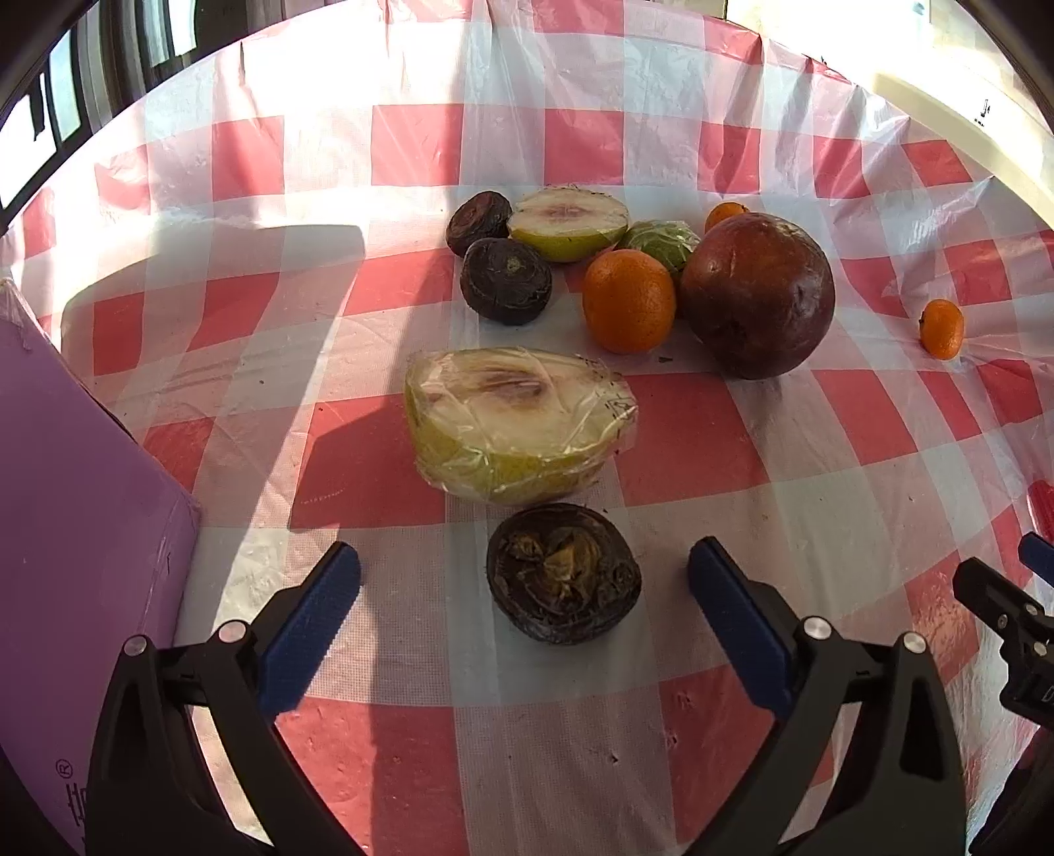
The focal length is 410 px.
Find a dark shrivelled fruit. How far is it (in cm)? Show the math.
Position in the image: (561, 569)
Endpoints: (500, 607), (622, 537)
Apparent span = √((622 − 500)² + (607 − 537)²) = 141 px
True span ≈ 3.5 cm
Distance from the camera = focal length × true span ÷ apparent span = 410 × 3.5 ÷ 141 = 10.2 cm
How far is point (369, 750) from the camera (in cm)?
8.1
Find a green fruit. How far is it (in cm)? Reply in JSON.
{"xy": [568, 224], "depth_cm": 17.7}
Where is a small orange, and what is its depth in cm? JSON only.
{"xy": [627, 292], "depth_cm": 13.6}
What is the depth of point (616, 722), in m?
0.087
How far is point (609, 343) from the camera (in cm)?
15.0
